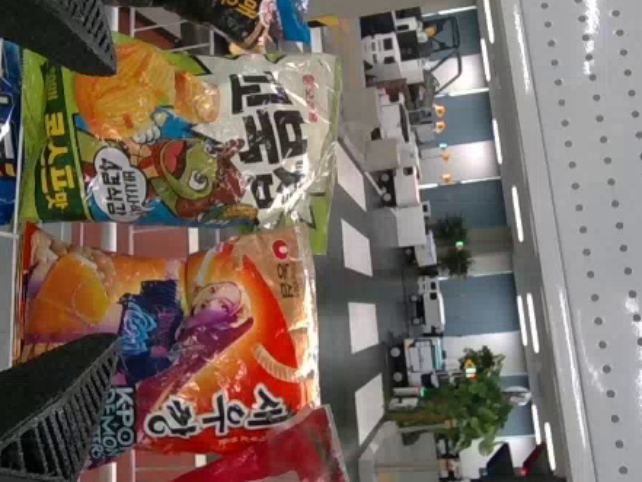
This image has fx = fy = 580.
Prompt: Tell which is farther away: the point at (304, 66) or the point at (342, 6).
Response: The point at (342, 6)

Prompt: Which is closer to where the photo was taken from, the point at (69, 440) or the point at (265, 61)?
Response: The point at (69, 440)

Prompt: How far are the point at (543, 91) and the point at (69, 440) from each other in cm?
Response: About 40 cm

